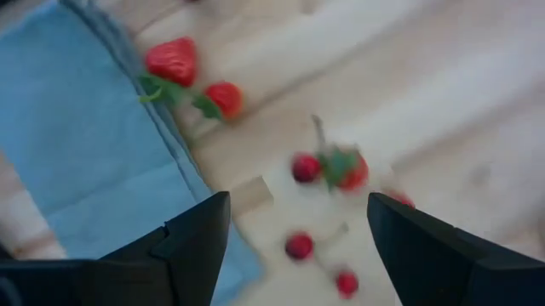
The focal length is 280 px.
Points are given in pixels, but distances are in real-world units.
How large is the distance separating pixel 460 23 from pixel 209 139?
0.687 feet

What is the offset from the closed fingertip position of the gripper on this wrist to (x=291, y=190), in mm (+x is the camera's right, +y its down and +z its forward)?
(3, 9, 114)

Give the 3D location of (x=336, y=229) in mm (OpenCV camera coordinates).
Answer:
(52, 63, 233)

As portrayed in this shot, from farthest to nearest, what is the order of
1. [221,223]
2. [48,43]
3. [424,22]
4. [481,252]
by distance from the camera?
[424,22], [48,43], [221,223], [481,252]

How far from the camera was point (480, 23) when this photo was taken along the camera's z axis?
0.21 m

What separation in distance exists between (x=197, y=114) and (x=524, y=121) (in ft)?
0.87

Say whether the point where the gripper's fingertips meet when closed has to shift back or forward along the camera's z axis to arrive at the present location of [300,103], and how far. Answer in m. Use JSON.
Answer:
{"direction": "forward", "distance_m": 0.100}

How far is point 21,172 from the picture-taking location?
0.636 ft

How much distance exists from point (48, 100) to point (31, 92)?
0.034ft

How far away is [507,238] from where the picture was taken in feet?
0.81

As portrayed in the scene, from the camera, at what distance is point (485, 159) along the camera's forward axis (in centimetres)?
23.0

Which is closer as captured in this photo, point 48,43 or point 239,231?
point 48,43

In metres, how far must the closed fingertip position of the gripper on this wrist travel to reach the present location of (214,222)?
0.04

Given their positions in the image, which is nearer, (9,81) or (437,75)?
(9,81)

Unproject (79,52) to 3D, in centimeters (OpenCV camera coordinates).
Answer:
(-12.0, -6.4, 16.8)

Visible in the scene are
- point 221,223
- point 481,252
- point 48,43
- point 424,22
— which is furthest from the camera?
point 424,22

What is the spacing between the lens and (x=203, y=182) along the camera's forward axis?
0.681 ft

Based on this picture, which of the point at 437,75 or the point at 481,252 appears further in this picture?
the point at 437,75

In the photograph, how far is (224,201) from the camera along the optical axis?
3.81 inches

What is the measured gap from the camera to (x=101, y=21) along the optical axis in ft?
0.55

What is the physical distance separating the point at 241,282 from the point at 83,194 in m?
0.14

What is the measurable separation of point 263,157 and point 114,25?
133mm

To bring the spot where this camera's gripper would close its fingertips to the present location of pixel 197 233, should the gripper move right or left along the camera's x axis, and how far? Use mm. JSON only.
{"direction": "left", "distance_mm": 30}

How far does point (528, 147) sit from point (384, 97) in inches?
5.38

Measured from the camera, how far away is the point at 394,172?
22.7 cm

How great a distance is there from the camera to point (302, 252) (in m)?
0.22

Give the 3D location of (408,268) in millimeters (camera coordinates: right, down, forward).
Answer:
(39, 33, 80)
